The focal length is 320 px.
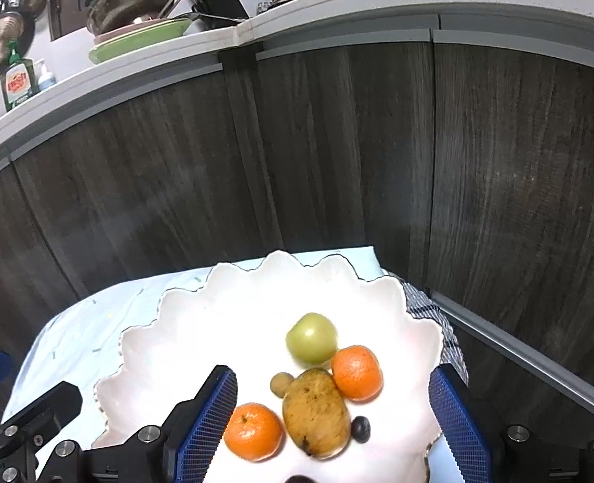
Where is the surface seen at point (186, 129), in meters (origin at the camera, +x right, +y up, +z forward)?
(-0.196, 0.200, 0.519)

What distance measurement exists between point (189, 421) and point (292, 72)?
1.558 ft

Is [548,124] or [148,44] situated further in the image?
[148,44]

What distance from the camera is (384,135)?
355mm

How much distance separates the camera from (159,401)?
0.252 metres

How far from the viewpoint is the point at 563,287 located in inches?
8.98

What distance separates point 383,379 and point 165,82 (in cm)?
53.4

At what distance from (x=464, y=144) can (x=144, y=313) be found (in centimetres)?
43.0

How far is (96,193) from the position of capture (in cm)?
46.1

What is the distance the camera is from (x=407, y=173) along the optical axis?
35.1 centimetres

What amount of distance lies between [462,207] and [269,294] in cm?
22.3

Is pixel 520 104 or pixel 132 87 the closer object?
pixel 520 104

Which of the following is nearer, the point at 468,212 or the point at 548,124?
the point at 548,124

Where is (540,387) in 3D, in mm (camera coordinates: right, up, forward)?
(300, -174, 280)

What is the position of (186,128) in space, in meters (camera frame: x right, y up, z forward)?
(-0.197, 0.202, 0.519)

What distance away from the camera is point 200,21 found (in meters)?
0.814

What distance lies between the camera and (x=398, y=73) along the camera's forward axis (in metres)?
0.295

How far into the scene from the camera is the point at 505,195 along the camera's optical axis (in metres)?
0.255

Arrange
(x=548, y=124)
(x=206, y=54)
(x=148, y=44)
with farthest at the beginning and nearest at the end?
(x=148, y=44) > (x=206, y=54) > (x=548, y=124)

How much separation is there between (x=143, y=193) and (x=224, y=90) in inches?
9.06

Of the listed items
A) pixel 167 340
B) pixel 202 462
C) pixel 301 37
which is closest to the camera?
pixel 202 462

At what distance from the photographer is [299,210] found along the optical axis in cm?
61.0

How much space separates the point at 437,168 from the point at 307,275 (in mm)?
179
